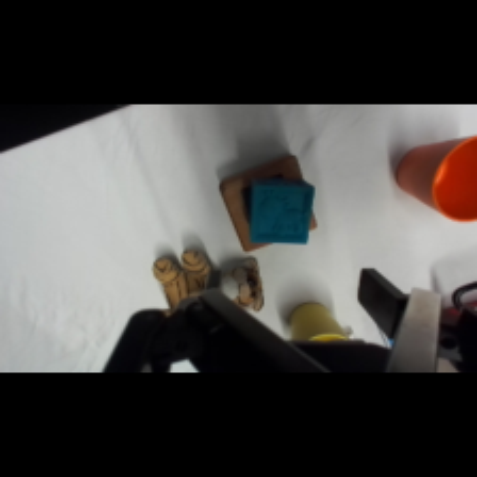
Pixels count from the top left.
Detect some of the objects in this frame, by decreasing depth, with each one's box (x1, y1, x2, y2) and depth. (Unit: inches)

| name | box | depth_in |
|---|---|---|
| yellow cup | [290, 305, 349, 343] | 12.4 |
| orange cup | [396, 136, 477, 221] | 11.6 |
| brown wooden coaster | [219, 155, 302, 251] | 10.8 |
| teal square box | [251, 179, 315, 245] | 9.5 |

